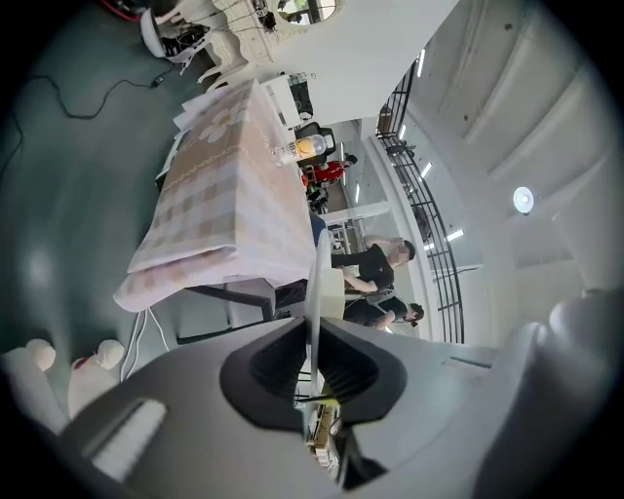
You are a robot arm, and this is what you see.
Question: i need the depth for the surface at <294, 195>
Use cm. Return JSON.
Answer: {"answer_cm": 61.9}

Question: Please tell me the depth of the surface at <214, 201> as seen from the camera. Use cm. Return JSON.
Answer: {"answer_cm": 21.2}

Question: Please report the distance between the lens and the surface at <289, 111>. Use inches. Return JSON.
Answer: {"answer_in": 28.5}

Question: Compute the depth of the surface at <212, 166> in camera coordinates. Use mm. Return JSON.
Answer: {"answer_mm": 238}

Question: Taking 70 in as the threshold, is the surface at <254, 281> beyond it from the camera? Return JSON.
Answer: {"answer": false}

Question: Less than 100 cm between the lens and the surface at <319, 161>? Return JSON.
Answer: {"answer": false}

